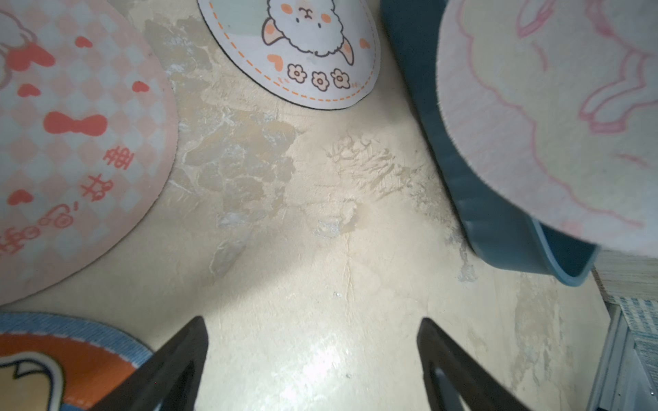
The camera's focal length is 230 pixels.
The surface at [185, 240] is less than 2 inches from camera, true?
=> No.
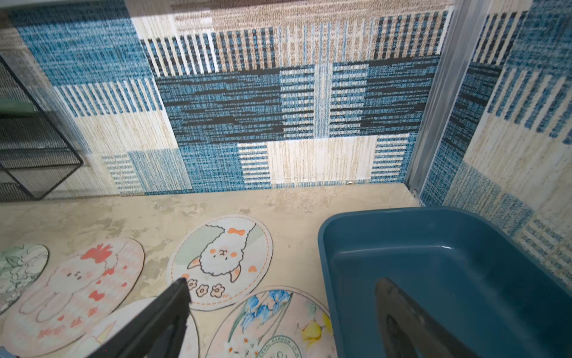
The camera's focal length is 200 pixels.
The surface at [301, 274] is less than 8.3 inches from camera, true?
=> No.
